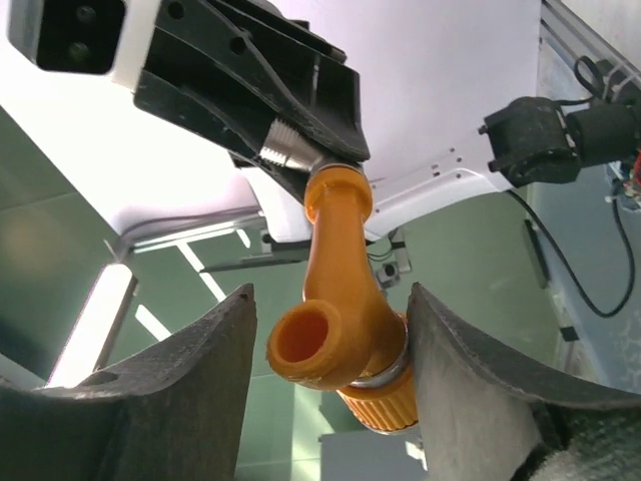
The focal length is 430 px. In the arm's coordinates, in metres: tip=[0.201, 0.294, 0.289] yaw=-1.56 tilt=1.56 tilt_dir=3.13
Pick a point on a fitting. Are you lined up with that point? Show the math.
Fitting: at (337, 343)
Spot straight below the gripper: right of the picture
Error right in the picture ≈ -0.025 m
Error up in the picture ≈ 0.034 m
Picture right, in the arm's axes = (cos(yaw), sin(yaw)) = (cos(-1.56), sin(-1.56)) = (0.011, -1.000)
Picture up, in the arm's axes = (-sin(yaw), cos(yaw)) = (1.000, 0.011)
Move = error right × picture right + error up × picture up = -0.025 × (0.011, -1.000) + 0.034 × (1.000, 0.011) = (0.034, 0.025) m
Goal = tip + move = (0.201, 0.294) + (0.034, 0.025) = (0.235, 0.319) m
Distance to move = √(0.034² + 0.025²) = 0.042 m
Lined up (within 0.02 m)? 0.042 ≥ 0.02, so no
